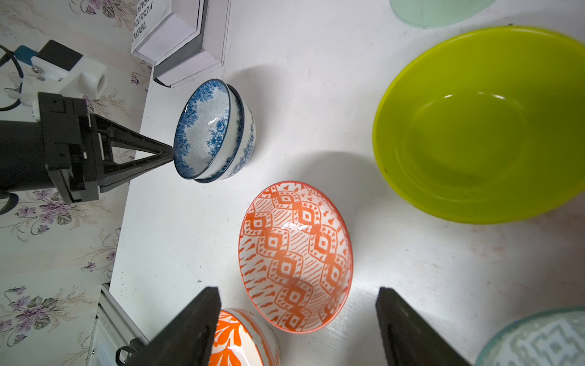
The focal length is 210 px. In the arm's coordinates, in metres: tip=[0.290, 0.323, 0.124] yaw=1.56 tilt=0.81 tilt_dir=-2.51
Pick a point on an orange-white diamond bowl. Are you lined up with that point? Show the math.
Orange-white diamond bowl: pixel (294, 253)
Where the gripper would land if lowered straight down: (348, 265)
Gap right in the picture ≈ -0.068 m
Gap up in the picture ≈ -0.002 m
Picture right, in the arm's axes = (cos(yaw), sin(yaw)) = (cos(1.56), sin(1.56)) = (0.011, 1.000)
Picture up, in the arm's axes = (-sin(yaw), cos(yaw)) = (-1.000, 0.011)
Move = gap right × picture right + gap up × picture up = -0.068 × (0.011, 1.000) + (-0.002) × (-1.000, 0.011) = (0.001, -0.068) m
New position = tip + move = (0.290, 0.323) + (0.001, -0.068) = (0.291, 0.255) m
Distance to move = √(0.001² + (-0.068)²) = 0.068 m
Lined up (within 0.02 m)? 0.068 ≥ 0.02, so no
